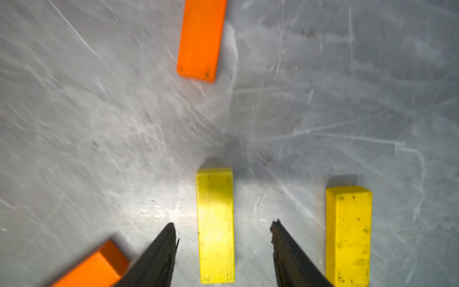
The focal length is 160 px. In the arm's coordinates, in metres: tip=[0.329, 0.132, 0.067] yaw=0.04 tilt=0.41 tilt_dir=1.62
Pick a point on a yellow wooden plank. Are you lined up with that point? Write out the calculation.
Yellow wooden plank: pixel (215, 196)
Where the gripper would land: (225, 205)
Error right in the image ≈ -0.008 m
Error up in the image ≈ 0.007 m
Image right, in the arm's axes = (cos(yaw), sin(yaw)) = (cos(0.04), sin(0.04)) = (0.999, 0.040)
Image up, in the arm's axes = (-sin(yaw), cos(yaw)) = (-0.040, 0.999)
Move = error right × image right + error up × image up = -0.008 × (0.999, 0.040) + 0.007 × (-0.040, 0.999) = (-0.008, 0.007) m
New position = tip + move = (0.329, 0.132) + (-0.008, 0.007) = (0.321, 0.139) m
Length of the move = √((-0.008)² + 0.007²) = 0.011 m
Lined up (within 0.02 m)? 0.011 < 0.02, so yes
